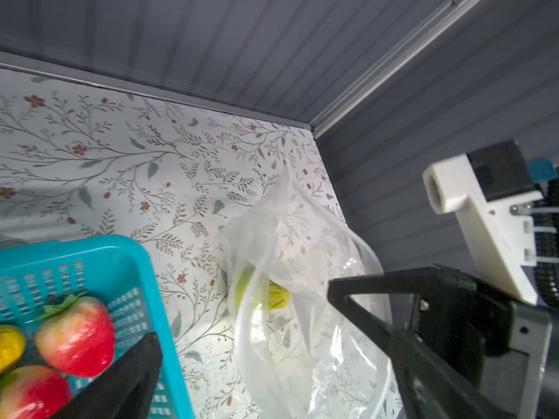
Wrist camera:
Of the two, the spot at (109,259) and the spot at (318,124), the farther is the spot at (318,124).
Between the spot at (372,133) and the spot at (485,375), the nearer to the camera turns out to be the spot at (485,375).
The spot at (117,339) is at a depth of 10.3 inches.
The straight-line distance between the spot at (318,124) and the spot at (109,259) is 27.3 inches.
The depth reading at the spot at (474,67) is 19.8 inches.
